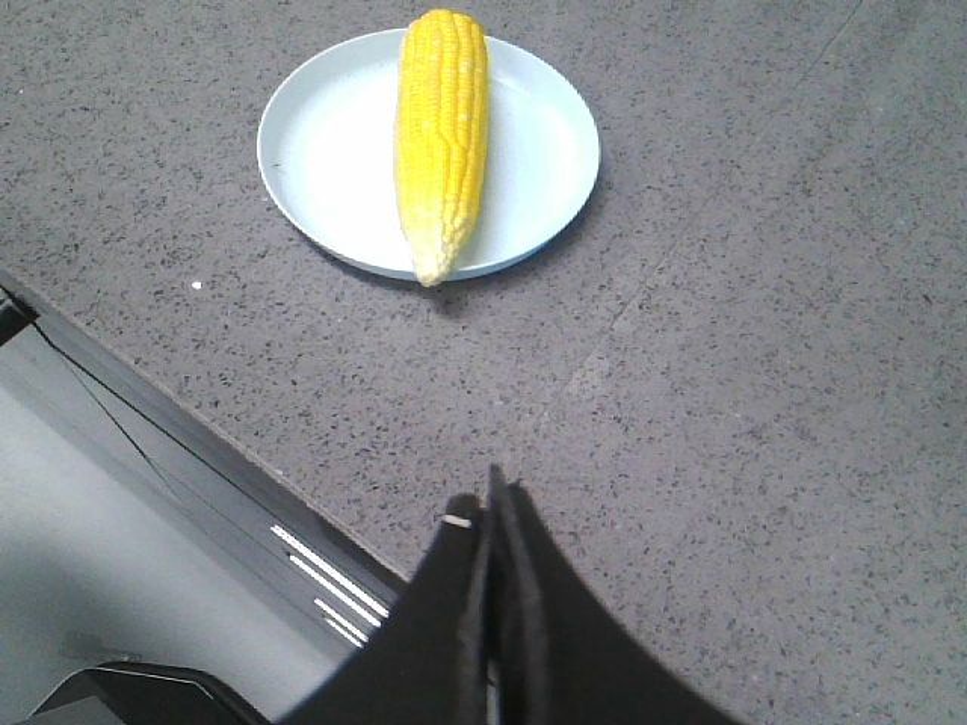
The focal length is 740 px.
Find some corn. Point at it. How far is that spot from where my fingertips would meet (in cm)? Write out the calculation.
Where the fingertips would meet: at (497, 549), depth ≈ 11.7 cm
Corn: at (441, 106), depth ≈ 37.2 cm
Forward = object depth - fingertip depth = 37.2 - 11.7 = 25.5 cm
Right of the fingertips ≈ -2.1 cm
Down from the fingertips ≈ -15.1 cm
Total distance = sqrt(forward^2 + right^2 + down^2) = sqrt(25.5^2 + (-2.1)^2 + (-15.1)^2) = 29.7 cm
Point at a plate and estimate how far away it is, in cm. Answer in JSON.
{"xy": [330, 114], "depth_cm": 43.1}
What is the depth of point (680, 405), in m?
0.35
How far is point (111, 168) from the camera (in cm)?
40.5
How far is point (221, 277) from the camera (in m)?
0.37
